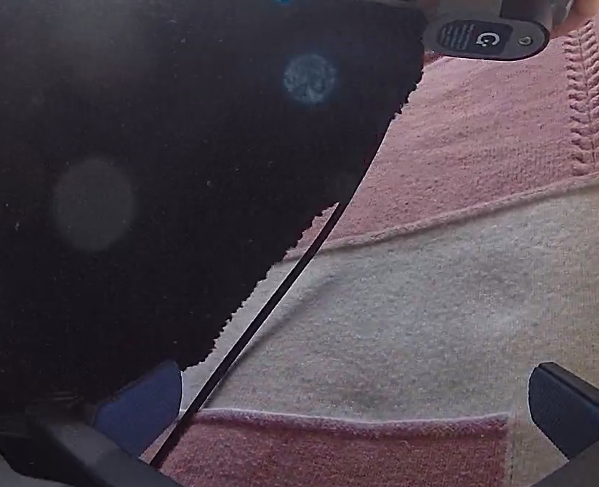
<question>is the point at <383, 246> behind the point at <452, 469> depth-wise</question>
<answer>Yes.</answer>
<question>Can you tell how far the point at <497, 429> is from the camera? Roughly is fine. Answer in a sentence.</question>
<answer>The camera is 160 millimeters from the point at <497, 429>.</answer>
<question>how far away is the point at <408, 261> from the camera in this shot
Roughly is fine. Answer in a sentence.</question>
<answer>Its depth is about 243 millimeters.</answer>
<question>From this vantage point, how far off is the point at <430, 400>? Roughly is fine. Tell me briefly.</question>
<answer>Roughly 184 millimeters.</answer>
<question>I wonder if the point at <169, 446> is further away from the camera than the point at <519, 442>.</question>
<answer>Yes.</answer>
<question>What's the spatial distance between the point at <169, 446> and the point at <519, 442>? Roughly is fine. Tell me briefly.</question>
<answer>Around 160 millimeters, point to point.</answer>
